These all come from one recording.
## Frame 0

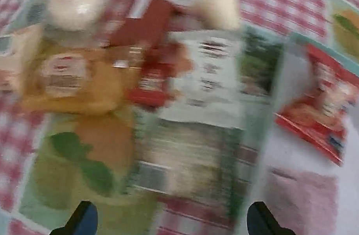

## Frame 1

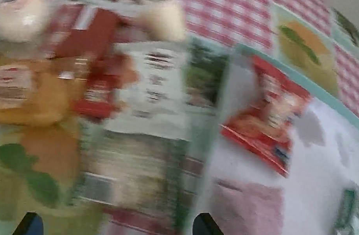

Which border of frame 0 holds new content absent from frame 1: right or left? left
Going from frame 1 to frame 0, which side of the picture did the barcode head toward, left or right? right
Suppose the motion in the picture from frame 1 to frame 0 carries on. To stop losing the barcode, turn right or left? right
